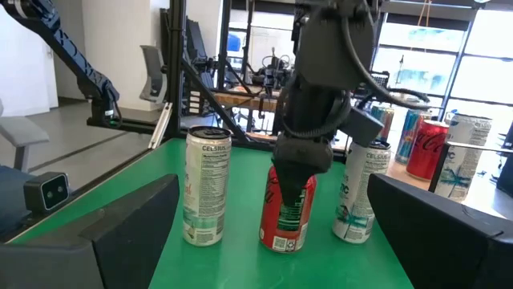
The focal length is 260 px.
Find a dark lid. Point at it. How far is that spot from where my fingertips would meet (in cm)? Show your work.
Where the fingertips would meet: at (280, 189), depth ≈ 10.9 cm
Dark lid: at (209, 132), depth ≈ 33.3 cm
Ahead = object depth - fingertip depth = 33.3 - 10.9 = 22.4 cm
Right of the fingertips ≈ -6.9 cm
Down from the fingertips ≈ -3.4 cm
Total distance = sqrt(ahead^2 + right^2 + down^2) = sqrt(22.4^2 + (-6.9)^2 + (-3.4)^2) = 23.7 cm
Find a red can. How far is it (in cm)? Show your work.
Location: (284, 224)
Opposite edges: (263, 206), (309, 216)
Apparent size = sqrt((309 - 263)^2 + (216 - 206)^2) = 47 px
Actual size ≈ 6.3 cm
Distance = focal length * actual size / apparent size = 260 * 6.3 / 47 = 34.9 cm
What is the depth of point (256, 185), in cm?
58.2
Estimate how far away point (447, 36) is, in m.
3.68
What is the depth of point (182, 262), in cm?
33.7
